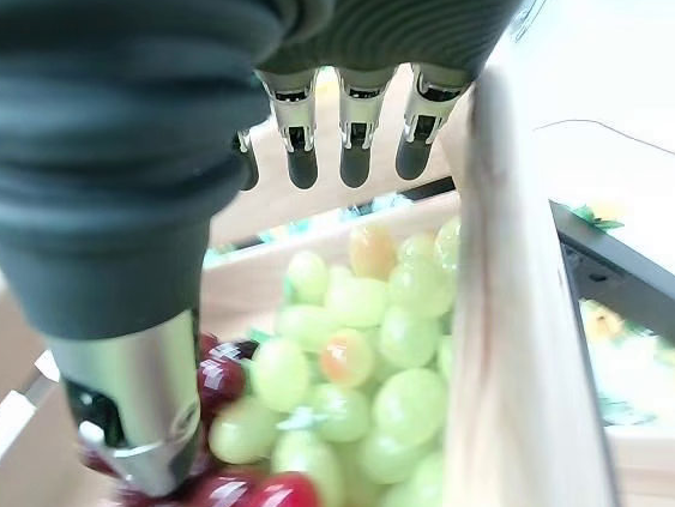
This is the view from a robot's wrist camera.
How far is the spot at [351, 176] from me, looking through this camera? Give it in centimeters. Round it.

17 cm

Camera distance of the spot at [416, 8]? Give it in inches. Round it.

3 in

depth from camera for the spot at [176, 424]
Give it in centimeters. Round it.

8 cm

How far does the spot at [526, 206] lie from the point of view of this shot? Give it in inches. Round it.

4 in

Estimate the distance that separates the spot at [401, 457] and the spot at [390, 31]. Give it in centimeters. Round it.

14 cm

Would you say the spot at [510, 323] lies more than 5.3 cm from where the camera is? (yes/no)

yes

